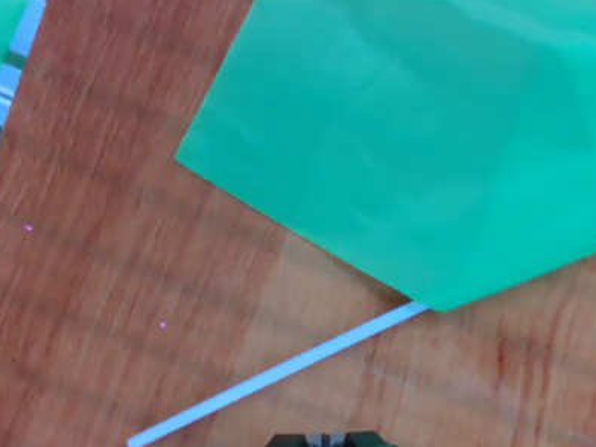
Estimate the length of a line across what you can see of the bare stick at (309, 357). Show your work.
True size ≈ 17.9 cm
Endpoints: (128, 445), (420, 304)
Apparent size = √((420 - 128)² + (445 - 304)²) = 324 px
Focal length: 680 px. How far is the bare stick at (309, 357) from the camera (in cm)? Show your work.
Distance from the camera = focal length × true size / apparent size = 680 × 17.9 / 324 = 37.6 cm
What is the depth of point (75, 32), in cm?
37.1
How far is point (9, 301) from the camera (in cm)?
38.5
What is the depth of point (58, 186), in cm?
37.8
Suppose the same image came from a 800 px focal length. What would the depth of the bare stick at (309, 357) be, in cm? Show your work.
Distance from the camera = focal length × true size / apparent size = 800 × 17.9 / 324 = 44.2 cm
